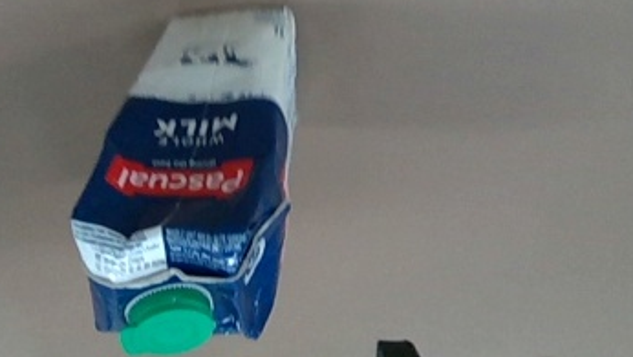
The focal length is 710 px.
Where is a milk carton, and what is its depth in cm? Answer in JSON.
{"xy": [180, 213], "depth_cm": 25.2}
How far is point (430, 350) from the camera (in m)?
0.52
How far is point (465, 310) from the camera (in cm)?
49.9
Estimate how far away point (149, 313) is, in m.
0.26
